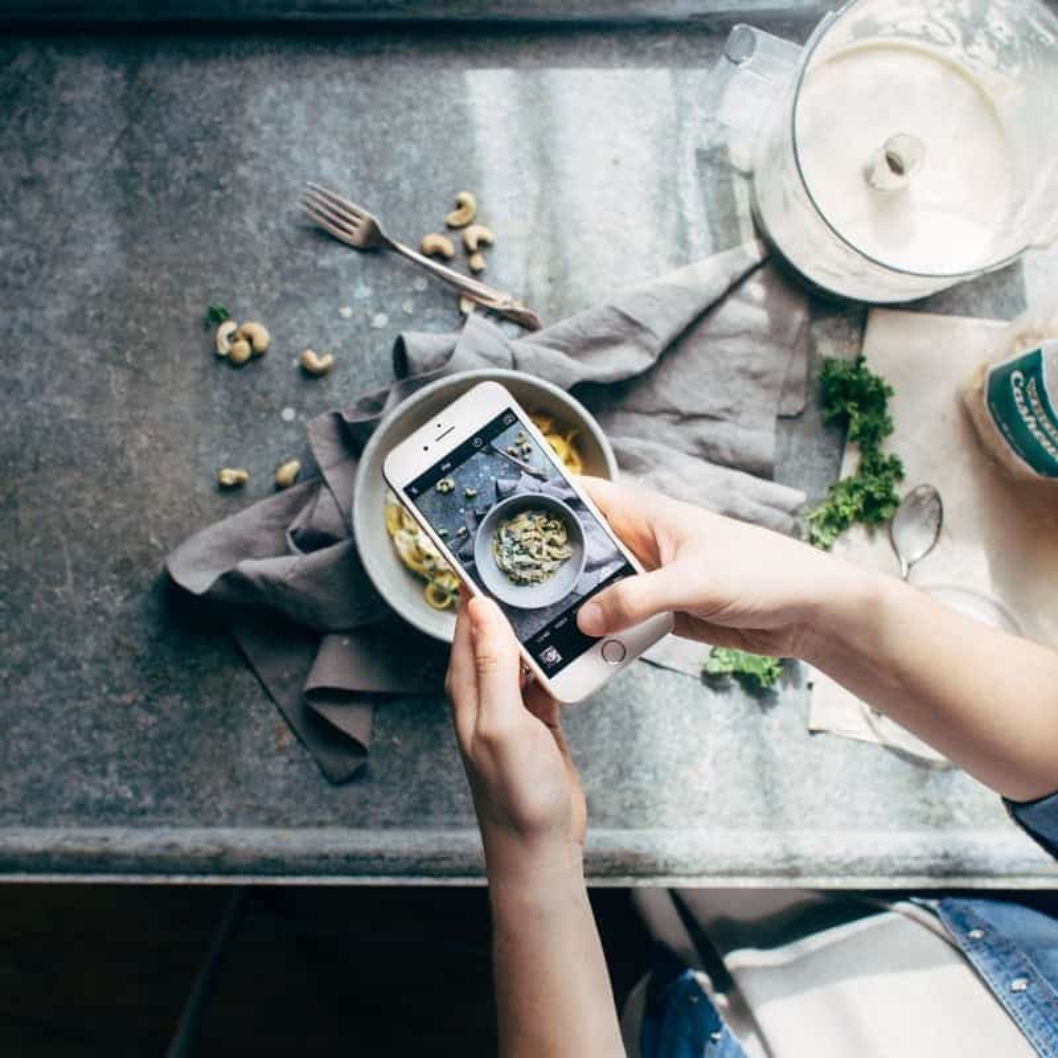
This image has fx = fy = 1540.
please estimate depth for the metal spoon seen at [915, 527]
I need it in m. Number only.
=> 0.931
What is the Euclidean distance between the silver fork seen at [377, 238] and the metal spoon seen at [915, 527]? I need it in m. Number only.
=> 0.370
How far off is the white ceramic bowl seen at [411, 421] from whoever took this picture? I need it in m. Number only.
=> 0.879
Quick check: how far is the crumpled cloth seen at [648, 405] from the white ceramic bowl seen at [411, 421]? I need it in m. Number only.
=> 0.153
how far is the spot at [913, 895] from the spot at [46, 257] in real life
I need it in m. Number only.
=> 0.658
